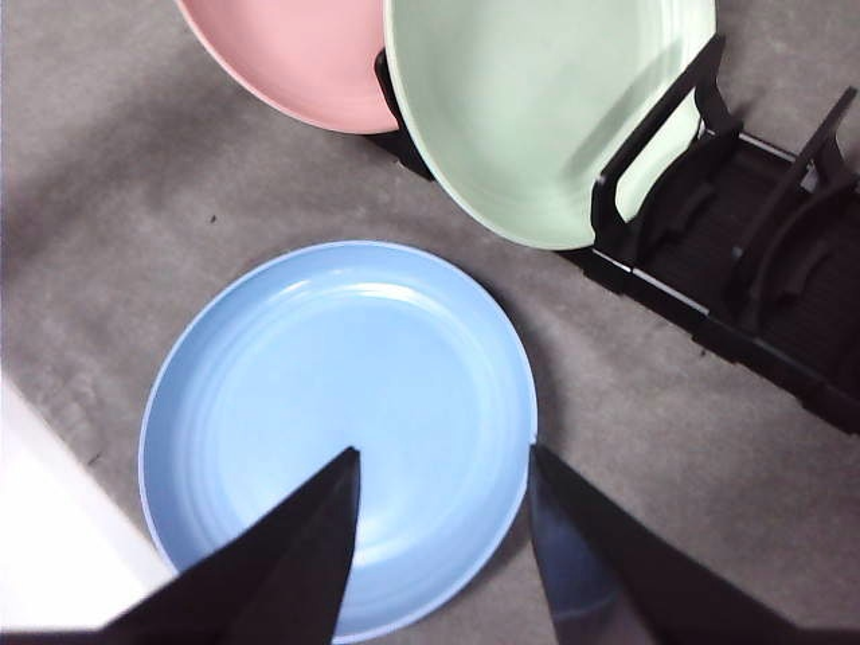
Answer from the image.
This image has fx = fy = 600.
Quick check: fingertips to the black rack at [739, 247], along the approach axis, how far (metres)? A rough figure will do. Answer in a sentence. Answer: Along the tool axis, the black rack at [739, 247] sits beyond the tool tip by 0.14 metres.
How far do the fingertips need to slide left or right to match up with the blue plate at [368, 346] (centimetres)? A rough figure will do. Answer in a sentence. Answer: To line the gripper up with the blue plate at [368, 346], it needs to move 4 centimetres to the left.
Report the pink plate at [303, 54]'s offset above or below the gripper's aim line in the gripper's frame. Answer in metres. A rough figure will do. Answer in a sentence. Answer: The up/down offset of the pink plate at [303, 54] from the tool axis, in the gripper frame, is 0.09 metres up.
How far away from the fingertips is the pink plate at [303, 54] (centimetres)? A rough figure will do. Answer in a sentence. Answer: From the fingertips, the distance to the pink plate at [303, 54] comes to 32 centimetres.
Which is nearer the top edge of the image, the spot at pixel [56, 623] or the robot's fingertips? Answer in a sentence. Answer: The robot's fingertips are closer to the top edge than the spot at pixel [56, 623].
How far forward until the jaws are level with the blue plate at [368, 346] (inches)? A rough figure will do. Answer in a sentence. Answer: Along the gripper's pointing direction, the blue plate at [368, 346] lies ahead of the fingertips by 8 inches.
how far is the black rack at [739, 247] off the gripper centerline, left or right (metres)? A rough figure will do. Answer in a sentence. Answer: I need to move sideways to line up with the black rack at [739, 247], and the move is 0.12 metres to the right.
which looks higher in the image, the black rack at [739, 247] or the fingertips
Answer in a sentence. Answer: In the image, the black rack at [739, 247] appears higher than the fingertips.
